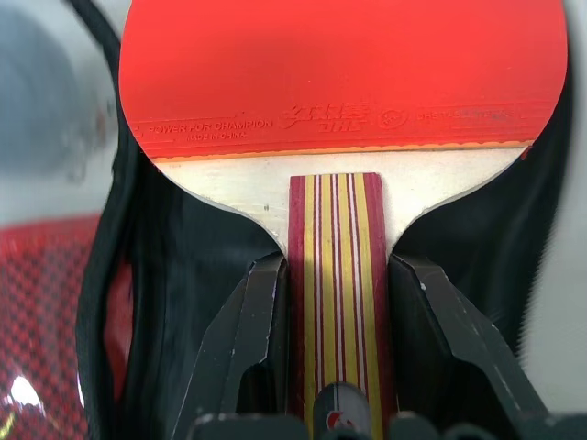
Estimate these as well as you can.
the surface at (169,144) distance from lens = 10.9 centimeters
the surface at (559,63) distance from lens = 10.2 centimeters
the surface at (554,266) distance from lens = 10.9 centimeters
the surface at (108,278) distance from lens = 13.3 centimeters
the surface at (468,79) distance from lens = 10.4 centimeters
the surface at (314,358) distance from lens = 7.9 centimeters
